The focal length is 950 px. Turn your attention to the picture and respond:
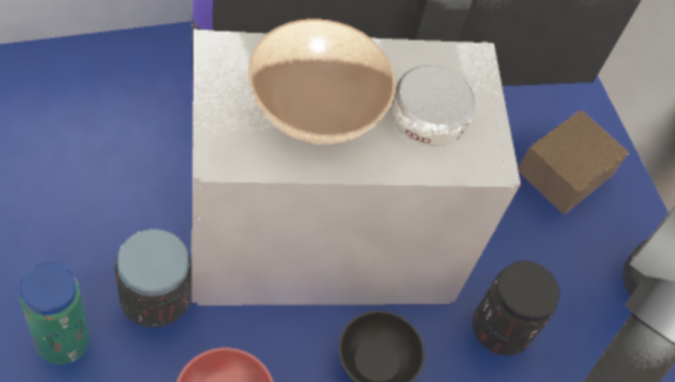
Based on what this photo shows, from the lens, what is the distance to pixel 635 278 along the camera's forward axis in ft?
4.06

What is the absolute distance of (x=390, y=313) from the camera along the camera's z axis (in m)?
1.16

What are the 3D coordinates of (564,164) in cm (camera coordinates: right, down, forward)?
(30.8, -3.6, 128.9)

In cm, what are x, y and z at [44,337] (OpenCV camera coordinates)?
(-31.9, 16.0, 103.9)

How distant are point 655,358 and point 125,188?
0.74m

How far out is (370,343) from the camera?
1169 mm

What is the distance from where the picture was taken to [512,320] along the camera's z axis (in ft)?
3.63

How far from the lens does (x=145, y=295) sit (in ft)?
3.53

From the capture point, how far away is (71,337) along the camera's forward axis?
1054 millimetres

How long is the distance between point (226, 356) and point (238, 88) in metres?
0.32

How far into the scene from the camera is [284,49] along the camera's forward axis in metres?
1.00

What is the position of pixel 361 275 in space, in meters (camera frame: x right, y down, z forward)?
(0.029, 0.101, 1.132)

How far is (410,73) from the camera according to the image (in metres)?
1.00

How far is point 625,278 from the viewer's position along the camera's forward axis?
1.26m
